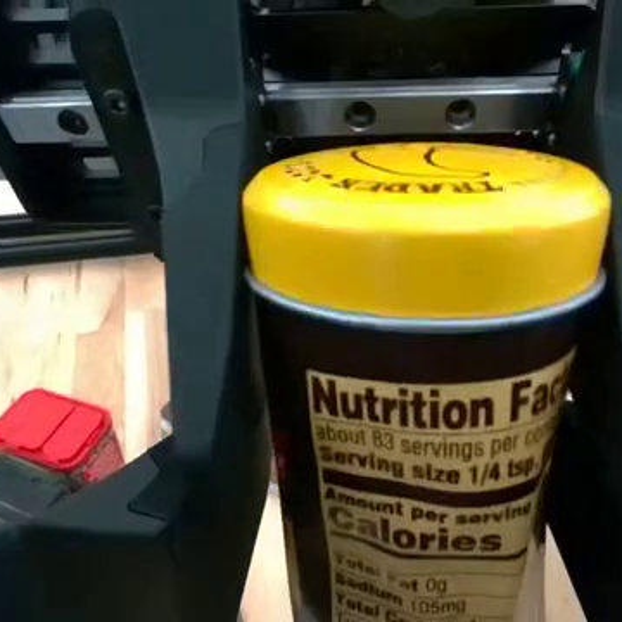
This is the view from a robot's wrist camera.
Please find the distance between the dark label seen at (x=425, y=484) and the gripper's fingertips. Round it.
4 centimetres
